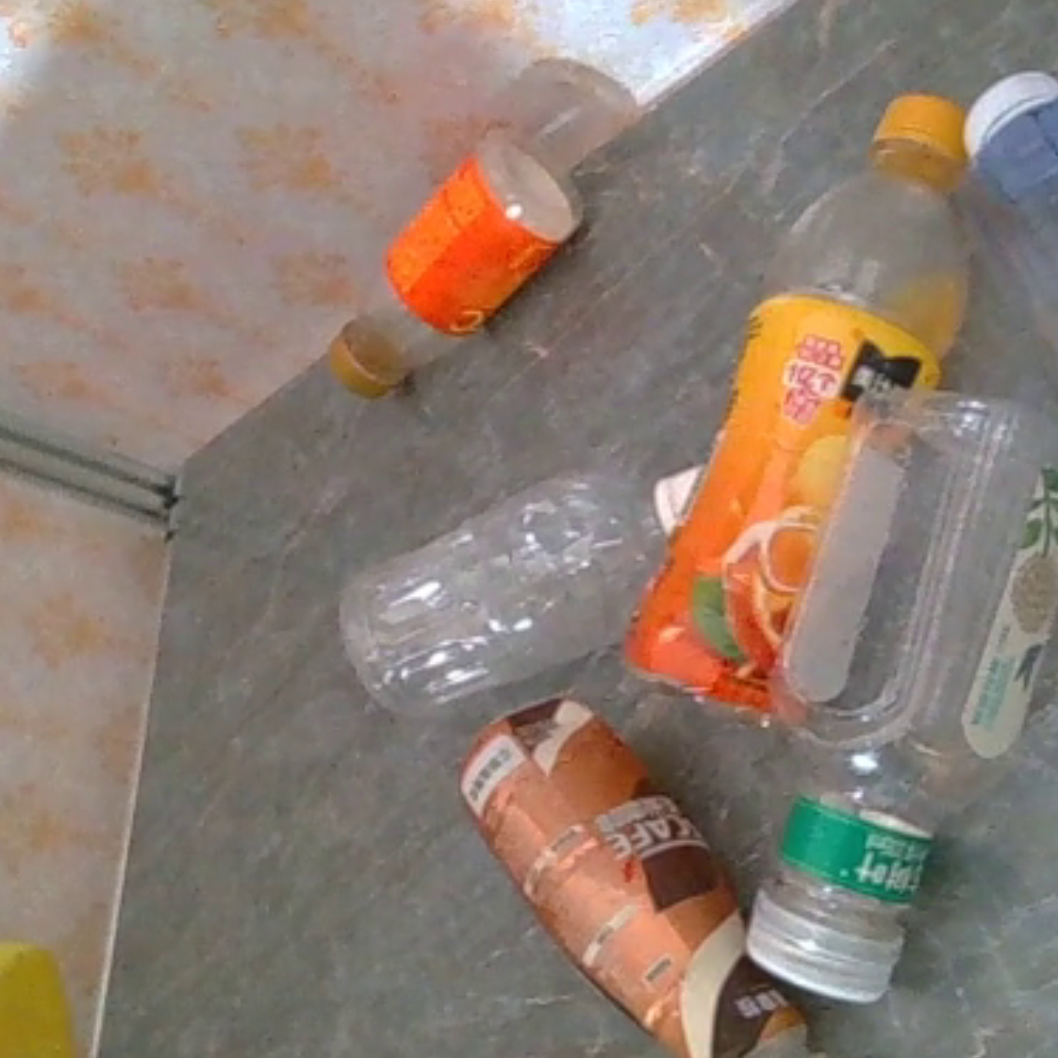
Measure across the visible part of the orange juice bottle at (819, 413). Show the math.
Physical span: about 20.2 cm
Endpoints: (710, 698), (939, 101)
Span in pixels = sqrt((939 - 710)^2 + (698 - 101)^2) = 639 px
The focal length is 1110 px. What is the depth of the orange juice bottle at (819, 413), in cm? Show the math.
Depth = focal length * physical span / span in pixels = 1110 * 20.2 / 639 = 35.1 cm
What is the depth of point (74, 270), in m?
0.640
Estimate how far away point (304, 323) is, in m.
0.687
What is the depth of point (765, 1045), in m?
0.307
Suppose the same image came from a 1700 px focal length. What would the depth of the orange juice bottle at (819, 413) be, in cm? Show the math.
Depth = focal length * physical span / span in pixels = 1700 * 20.2 / 639 = 53.7 cm
